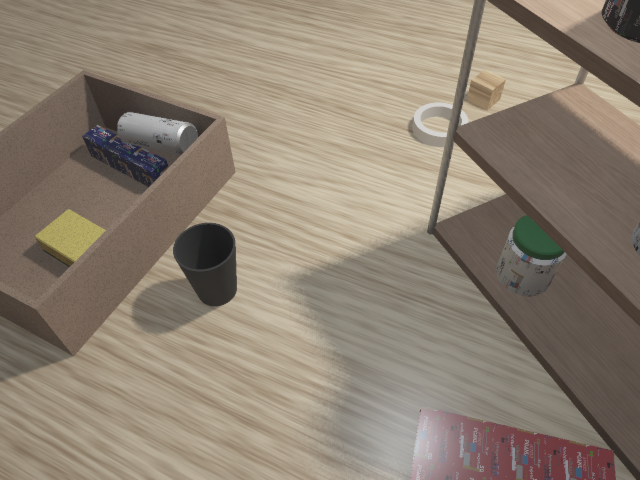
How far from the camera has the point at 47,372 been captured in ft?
2.368

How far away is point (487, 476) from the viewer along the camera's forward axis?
0.610 meters

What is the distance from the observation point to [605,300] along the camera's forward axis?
75.4 centimetres

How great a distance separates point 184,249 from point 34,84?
2.173 feet

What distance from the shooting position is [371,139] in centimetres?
100.4

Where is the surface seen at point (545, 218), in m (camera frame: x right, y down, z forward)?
(0.250, -0.024, 0.600)

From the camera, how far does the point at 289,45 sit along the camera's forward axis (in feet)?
3.969

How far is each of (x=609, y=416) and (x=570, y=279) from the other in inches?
7.89

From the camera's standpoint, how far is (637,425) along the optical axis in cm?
64.4

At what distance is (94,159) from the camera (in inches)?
38.62

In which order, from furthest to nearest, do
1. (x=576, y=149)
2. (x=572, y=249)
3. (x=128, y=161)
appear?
(x=128, y=161), (x=576, y=149), (x=572, y=249)

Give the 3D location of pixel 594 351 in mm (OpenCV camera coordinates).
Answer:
(357, 145, 706)

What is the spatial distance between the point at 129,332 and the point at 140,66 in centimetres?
66.3

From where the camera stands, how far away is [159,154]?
986 millimetres

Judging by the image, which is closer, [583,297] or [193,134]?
[583,297]

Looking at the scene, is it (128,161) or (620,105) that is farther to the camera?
(620,105)

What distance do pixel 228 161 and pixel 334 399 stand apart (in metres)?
0.444

